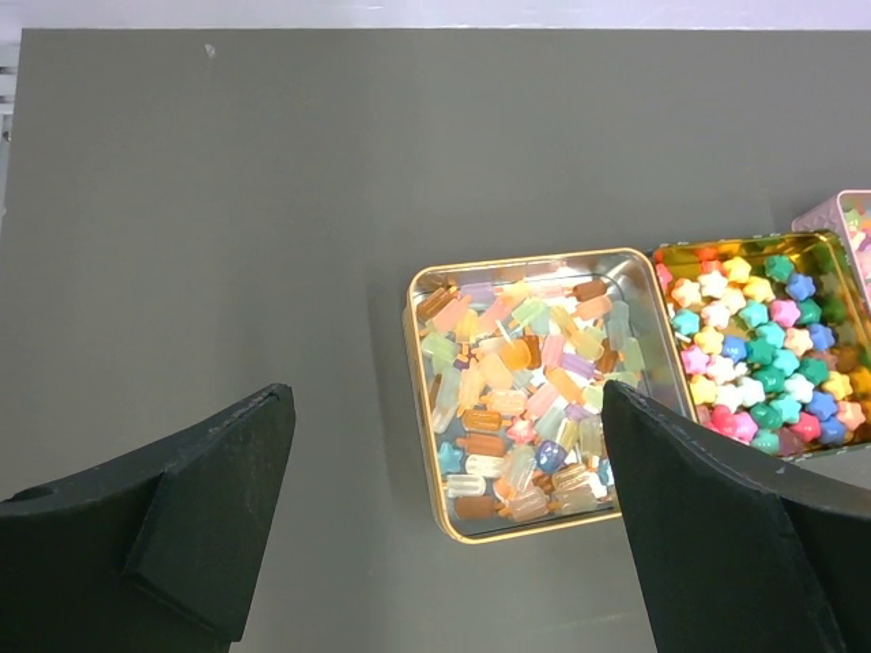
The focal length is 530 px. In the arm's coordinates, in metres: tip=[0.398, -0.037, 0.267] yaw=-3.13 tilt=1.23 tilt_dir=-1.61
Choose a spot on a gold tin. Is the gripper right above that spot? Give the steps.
Gold tin: at (628, 271)
Where the gripper would land: (404, 473)
Offset right in the picture ~ 0.172 m
Offset up in the picture ~ 0.154 m
Picture right, in the arm's axes = (cos(yaw), sin(yaw)) = (cos(-3.13), sin(-3.13)) = (-1.000, -0.012)
Picture up, in the arm's axes = (-sin(yaw), cos(yaw)) = (0.012, -1.000)
Move = offset right * picture right + offset up * picture up = 0.172 * (-1.000, -0.012) + 0.154 * (0.012, -1.000) = (-0.170, -0.156) m
Goal = tip + move = (0.398, -0.037) + (-0.170, -0.156) = (0.228, -0.193) m
Distance to move = sqrt((-0.170)**2 + (-0.156)**2) = 0.231 m
Lined up (within 0.02 m)? 0.231 >= 0.02, so no
